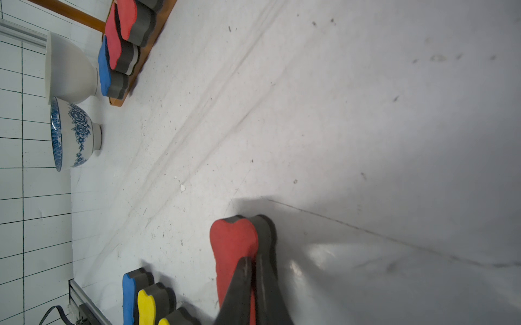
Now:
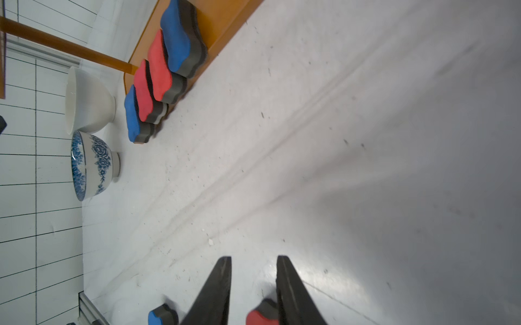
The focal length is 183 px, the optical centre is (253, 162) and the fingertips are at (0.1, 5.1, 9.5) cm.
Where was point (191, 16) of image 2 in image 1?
out of view
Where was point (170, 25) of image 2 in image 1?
out of view
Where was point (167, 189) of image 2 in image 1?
[142, 146]
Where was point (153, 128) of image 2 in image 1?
[127, 81]
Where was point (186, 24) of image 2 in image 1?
out of view
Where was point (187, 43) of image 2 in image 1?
out of view
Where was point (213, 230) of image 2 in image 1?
[185, 174]
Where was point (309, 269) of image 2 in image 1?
[278, 184]
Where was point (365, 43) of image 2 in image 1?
out of view
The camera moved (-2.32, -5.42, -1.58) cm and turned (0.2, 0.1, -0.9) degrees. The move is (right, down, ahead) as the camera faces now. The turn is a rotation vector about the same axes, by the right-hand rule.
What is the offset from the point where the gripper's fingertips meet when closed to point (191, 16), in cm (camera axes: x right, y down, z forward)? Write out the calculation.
Same point in image 1: out of view, so can't triangulate
Depth by eye ≈ 18.7 cm
Right of the camera ≈ -6.3 cm
Down from the camera ≈ -14.1 cm
From the fingertips = (right, down, depth) − fingertips = (-6.3, -14.1, 18.7) − (0.1, 5.1, 9.5) = (-6.4, -19.2, 9.2) cm
Would the fingertips close on that exact spot? no
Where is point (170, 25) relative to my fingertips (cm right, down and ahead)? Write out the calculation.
Same point in image 1: out of view, so can't triangulate
Depth by eye ≈ 18.2 cm
Right of the camera ≈ -8.3 cm
Down from the camera ≈ -12.8 cm
From the fingertips = (right, down, depth) − fingertips = (-8.3, -12.8, 18.2) − (0.1, 5.1, 9.5) = (-8.4, -17.9, 8.7) cm
Would the fingertips close on that exact spot? no
